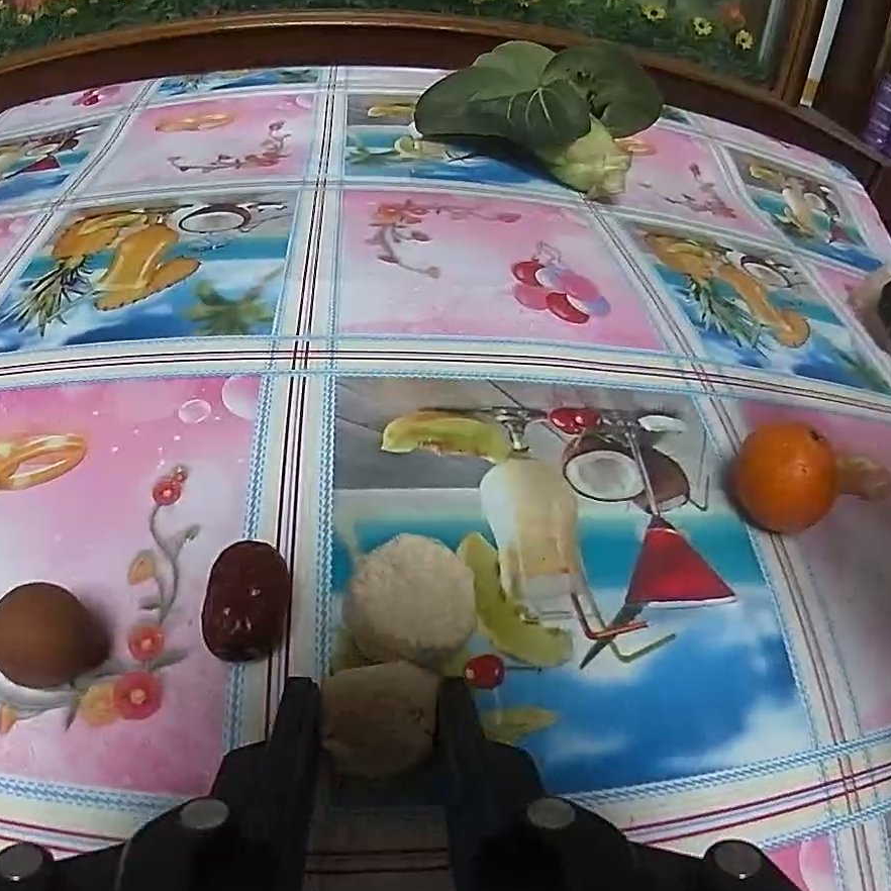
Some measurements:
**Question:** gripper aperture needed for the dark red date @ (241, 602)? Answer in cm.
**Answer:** 1.8cm wide.

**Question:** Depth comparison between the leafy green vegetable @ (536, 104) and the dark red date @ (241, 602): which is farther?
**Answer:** The leafy green vegetable, by depth.

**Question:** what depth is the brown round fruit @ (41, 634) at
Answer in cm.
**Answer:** 11.4cm.

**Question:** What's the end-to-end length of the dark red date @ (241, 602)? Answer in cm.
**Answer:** About 2.7cm.

